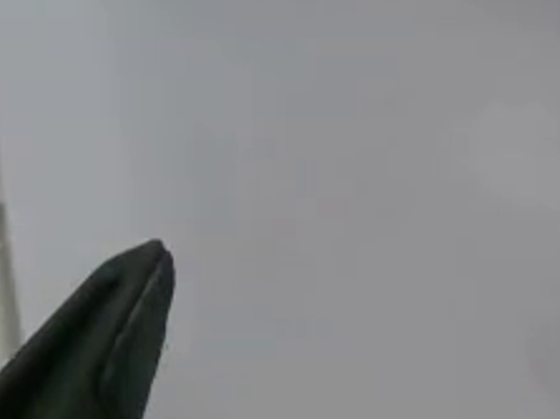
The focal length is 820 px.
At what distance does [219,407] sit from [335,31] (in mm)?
190

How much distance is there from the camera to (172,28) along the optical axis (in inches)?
12.20

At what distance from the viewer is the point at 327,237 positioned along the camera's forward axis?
29.8cm

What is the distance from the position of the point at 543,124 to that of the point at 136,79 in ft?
0.540

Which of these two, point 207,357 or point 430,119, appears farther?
point 207,357

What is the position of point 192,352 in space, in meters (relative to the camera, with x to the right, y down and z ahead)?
(-0.038, 0.065, 0.376)

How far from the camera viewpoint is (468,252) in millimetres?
259

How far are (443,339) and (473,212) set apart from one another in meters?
0.051

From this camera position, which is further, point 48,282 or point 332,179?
point 48,282

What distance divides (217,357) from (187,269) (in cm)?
4.2

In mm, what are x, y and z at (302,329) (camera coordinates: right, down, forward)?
(9, 48, 323)

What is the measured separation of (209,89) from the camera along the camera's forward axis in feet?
1.013

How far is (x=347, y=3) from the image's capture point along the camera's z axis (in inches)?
10.26

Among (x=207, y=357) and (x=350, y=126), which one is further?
(x=207, y=357)

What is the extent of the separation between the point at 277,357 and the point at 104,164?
0.355ft

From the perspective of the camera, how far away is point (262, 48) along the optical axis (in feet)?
0.942

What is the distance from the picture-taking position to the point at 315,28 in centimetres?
27.1

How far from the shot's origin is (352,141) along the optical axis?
0.276 m

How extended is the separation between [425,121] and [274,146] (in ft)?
0.209

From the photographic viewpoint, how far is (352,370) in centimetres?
31.2

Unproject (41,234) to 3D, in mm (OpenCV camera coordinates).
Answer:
(-110, 13, 412)
